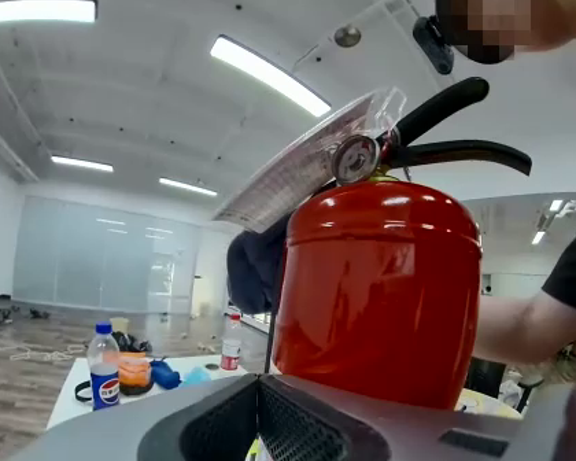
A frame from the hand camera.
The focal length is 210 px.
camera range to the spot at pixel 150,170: 4.4m
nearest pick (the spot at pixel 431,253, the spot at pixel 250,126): The spot at pixel 431,253
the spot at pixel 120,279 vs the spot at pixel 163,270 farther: The spot at pixel 163,270
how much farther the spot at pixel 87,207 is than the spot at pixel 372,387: 3.2m
